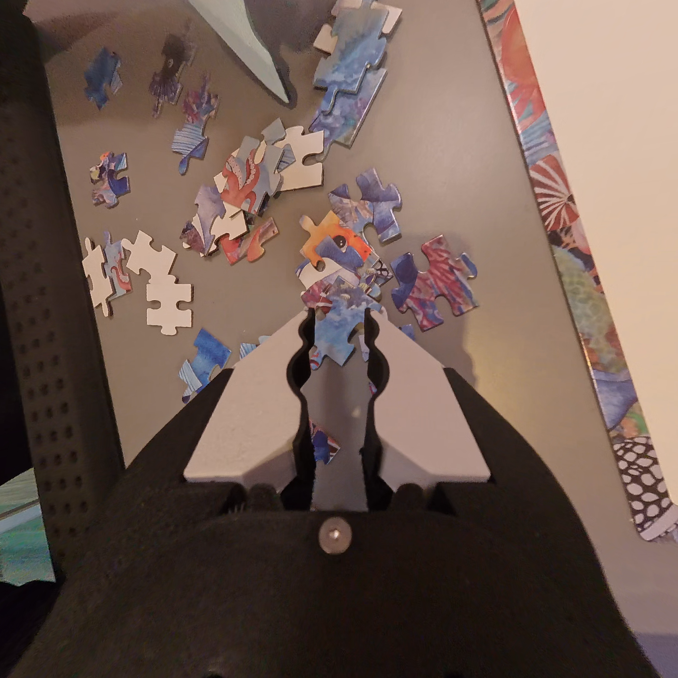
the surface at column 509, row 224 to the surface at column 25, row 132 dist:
42.1 centimetres.
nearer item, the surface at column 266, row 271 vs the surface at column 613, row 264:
The surface at column 613, row 264.
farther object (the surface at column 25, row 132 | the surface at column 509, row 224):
The surface at column 25, row 132.
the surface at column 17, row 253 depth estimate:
26.9 centimetres.
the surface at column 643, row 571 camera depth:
13.7 centimetres.
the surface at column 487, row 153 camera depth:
15.6 centimetres.
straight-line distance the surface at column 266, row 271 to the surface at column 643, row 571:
26.5 centimetres.
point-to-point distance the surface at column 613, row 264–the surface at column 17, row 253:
45.9 centimetres.
